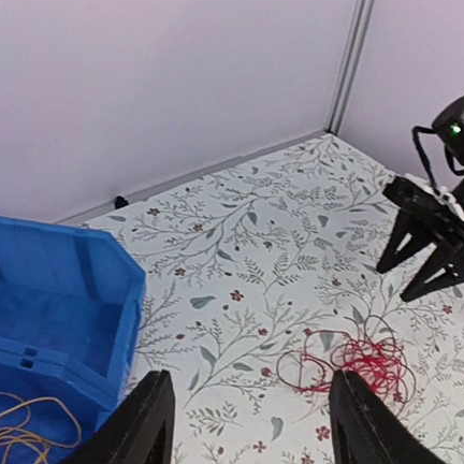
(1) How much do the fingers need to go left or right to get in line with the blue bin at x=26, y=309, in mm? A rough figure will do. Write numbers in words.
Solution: left: two hundred seventy-four millimetres
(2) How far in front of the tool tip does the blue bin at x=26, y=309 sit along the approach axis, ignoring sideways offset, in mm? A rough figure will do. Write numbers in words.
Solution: two hundred eighteen millimetres
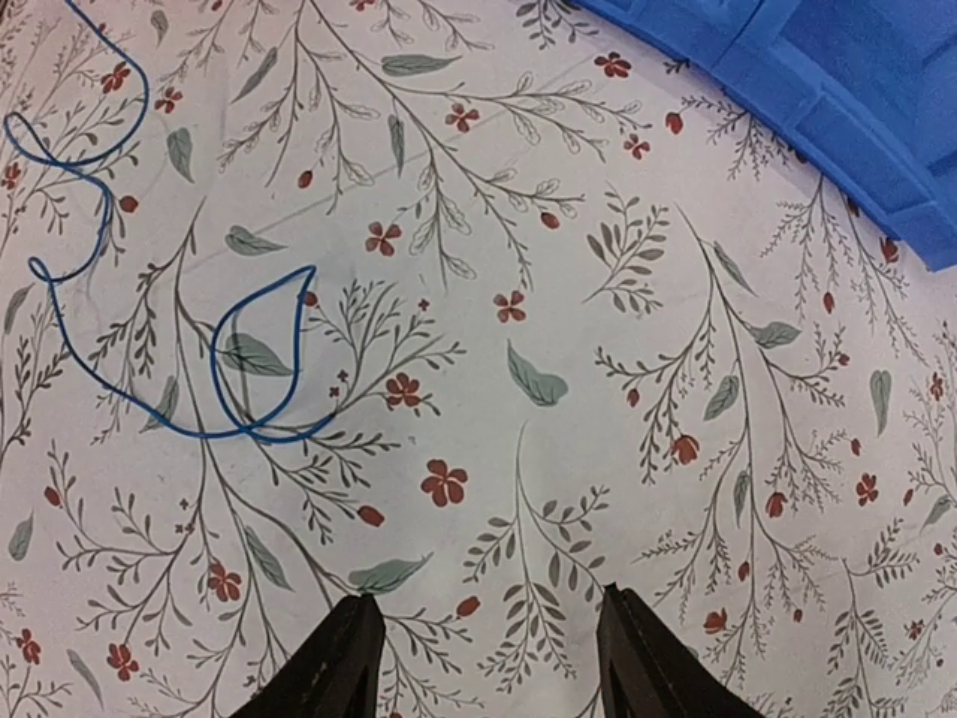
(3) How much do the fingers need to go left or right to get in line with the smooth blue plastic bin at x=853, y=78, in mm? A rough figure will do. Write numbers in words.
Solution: right: two hundred twenty-seven millimetres
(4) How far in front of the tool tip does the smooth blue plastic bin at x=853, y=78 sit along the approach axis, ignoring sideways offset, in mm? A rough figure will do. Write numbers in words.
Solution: two hundred nine millimetres
